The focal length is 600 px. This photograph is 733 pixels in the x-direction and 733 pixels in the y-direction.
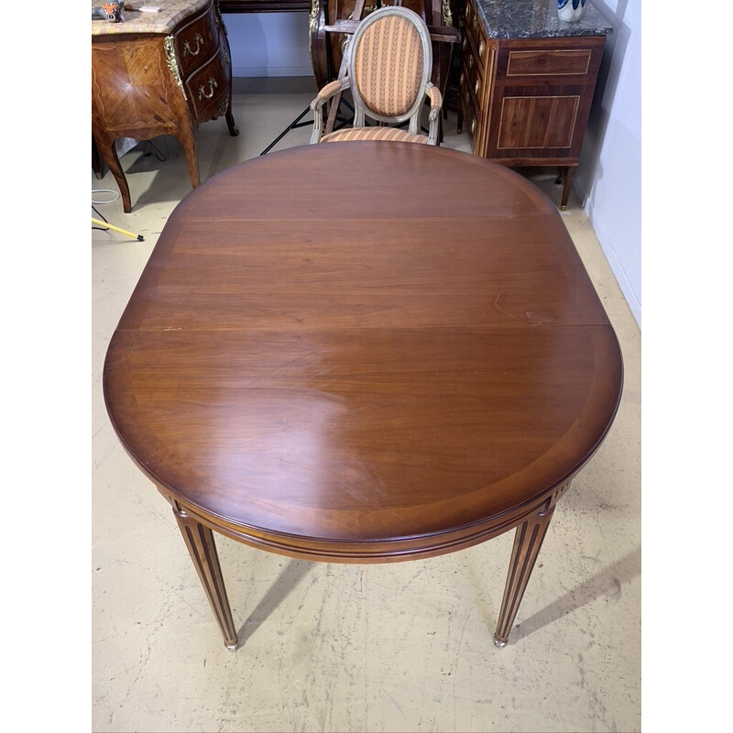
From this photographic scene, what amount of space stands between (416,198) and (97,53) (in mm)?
1571

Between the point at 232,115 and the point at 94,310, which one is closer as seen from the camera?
the point at 94,310

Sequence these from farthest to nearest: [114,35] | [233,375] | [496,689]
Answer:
[114,35], [496,689], [233,375]

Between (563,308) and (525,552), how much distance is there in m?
0.47

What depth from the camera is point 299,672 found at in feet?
4.31

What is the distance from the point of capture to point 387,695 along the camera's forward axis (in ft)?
4.17

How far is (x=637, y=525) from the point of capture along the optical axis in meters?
1.57

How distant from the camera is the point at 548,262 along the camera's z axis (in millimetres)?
1295

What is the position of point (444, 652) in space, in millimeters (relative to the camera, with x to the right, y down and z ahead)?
(174, 636, 1333)

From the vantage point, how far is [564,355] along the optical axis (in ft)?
3.53

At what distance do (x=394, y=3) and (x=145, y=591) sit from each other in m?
2.67

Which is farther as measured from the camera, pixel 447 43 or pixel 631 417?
pixel 447 43

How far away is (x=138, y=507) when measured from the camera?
1.65 metres

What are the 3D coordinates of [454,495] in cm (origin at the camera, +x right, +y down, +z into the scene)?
(13, 19, 86)

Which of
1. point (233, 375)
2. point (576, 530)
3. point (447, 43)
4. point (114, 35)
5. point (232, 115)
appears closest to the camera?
point (233, 375)

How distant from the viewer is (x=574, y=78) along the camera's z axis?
2.28 m

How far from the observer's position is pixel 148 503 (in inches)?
65.3

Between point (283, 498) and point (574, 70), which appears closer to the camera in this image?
point (283, 498)

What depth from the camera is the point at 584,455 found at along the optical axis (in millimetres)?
922

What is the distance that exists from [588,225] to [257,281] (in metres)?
1.85

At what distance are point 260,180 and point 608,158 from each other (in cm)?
151

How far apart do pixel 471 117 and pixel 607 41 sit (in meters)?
0.68

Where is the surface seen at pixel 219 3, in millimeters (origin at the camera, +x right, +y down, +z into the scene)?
(-784, -1936, 3201)
